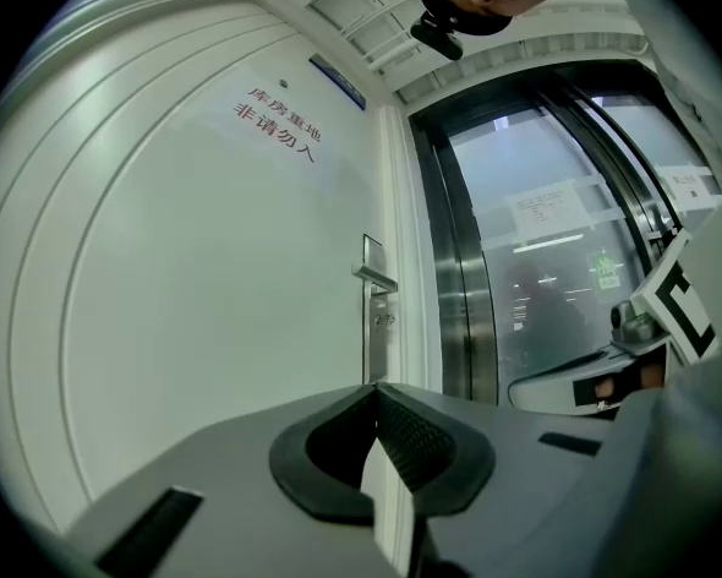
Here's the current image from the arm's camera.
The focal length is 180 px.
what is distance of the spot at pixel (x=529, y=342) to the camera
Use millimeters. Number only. 502
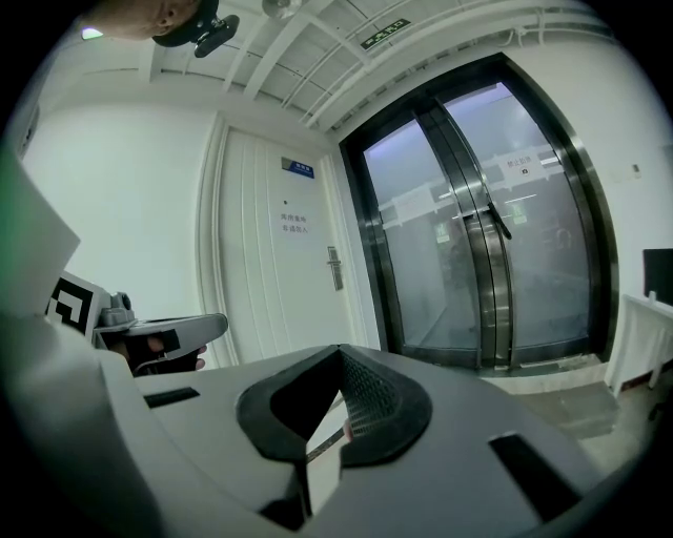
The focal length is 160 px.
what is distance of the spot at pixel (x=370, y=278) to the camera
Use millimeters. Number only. 1390
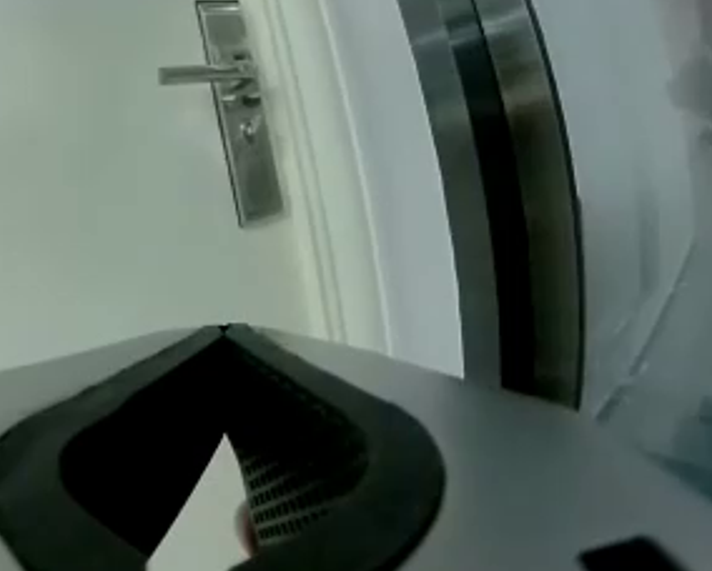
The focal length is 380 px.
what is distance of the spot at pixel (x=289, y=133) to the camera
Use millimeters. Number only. 491
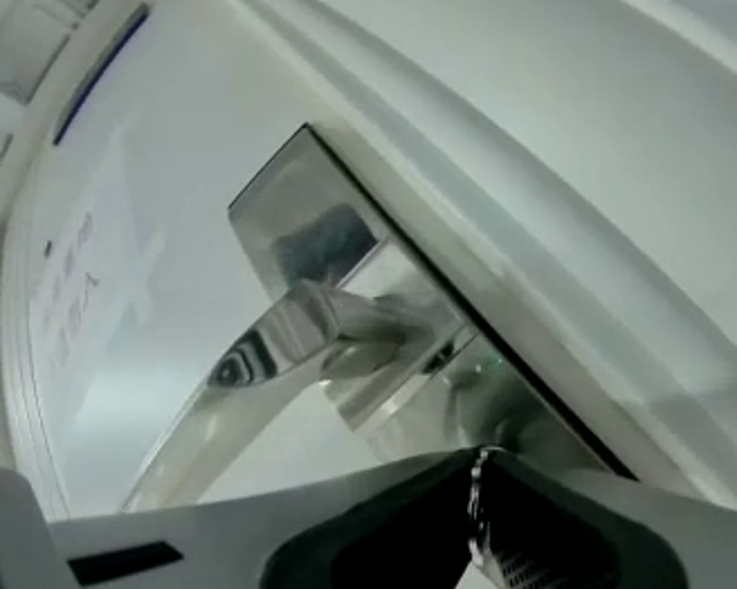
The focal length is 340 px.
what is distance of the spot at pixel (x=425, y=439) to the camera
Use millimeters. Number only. 128
